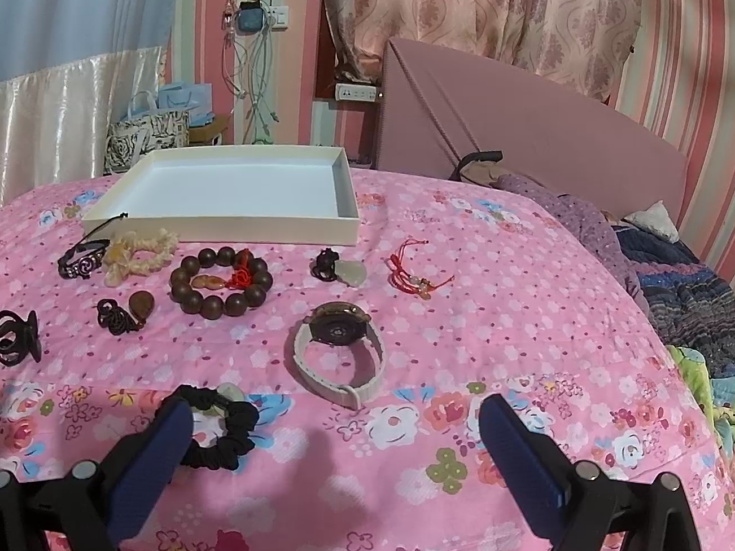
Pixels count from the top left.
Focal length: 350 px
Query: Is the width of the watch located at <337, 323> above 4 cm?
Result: yes
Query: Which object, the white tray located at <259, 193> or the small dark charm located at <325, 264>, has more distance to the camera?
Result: white tray
